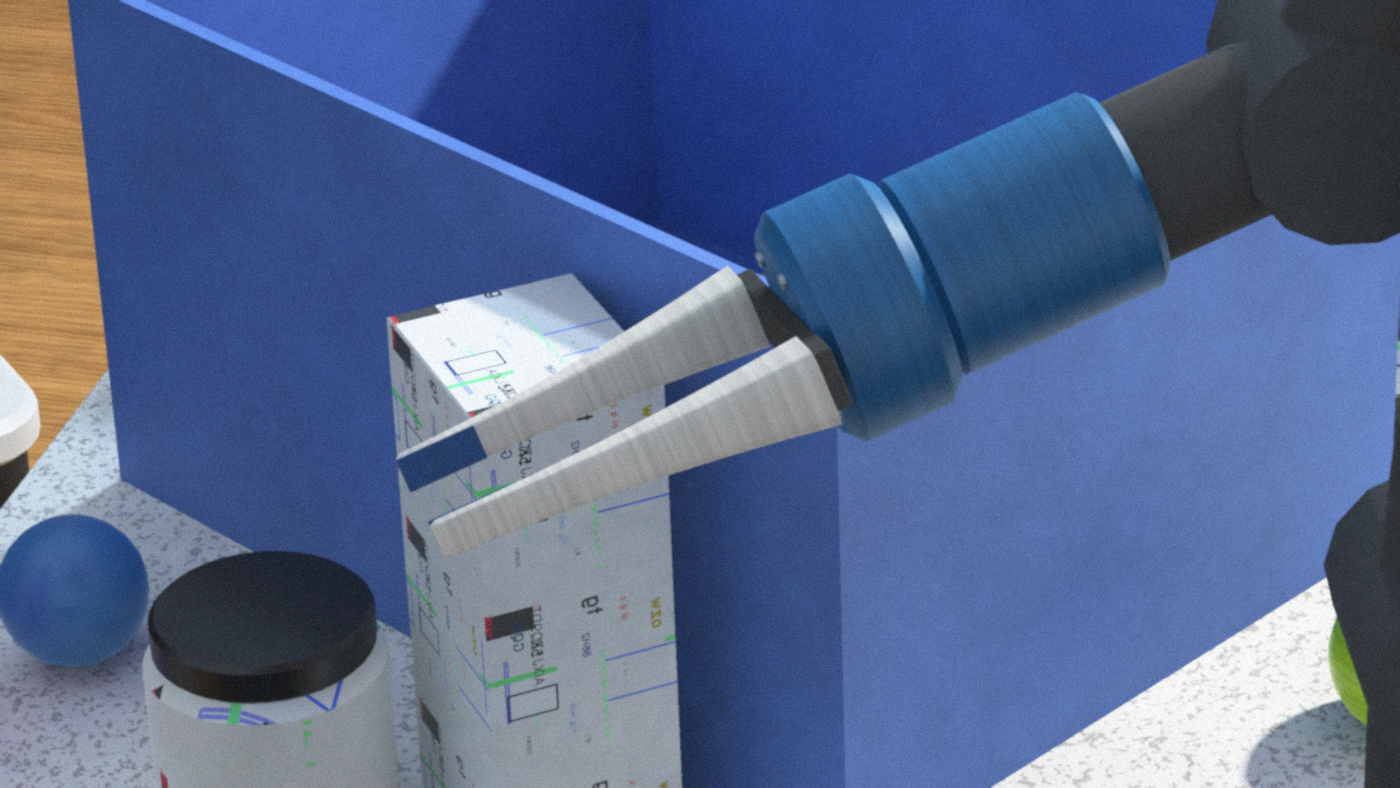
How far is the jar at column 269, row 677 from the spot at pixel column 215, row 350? It's about 0.24 meters.
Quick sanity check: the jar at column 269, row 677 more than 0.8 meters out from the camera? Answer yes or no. Yes.
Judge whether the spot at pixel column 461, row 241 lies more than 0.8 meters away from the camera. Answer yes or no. Yes.
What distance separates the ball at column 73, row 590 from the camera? 1.77 meters, roughly.
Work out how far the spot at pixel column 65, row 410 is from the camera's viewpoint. About 3.82 meters.
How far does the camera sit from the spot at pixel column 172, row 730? Close to 1.64 meters.
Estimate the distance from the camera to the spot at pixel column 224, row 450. The depth is 1.85 meters.
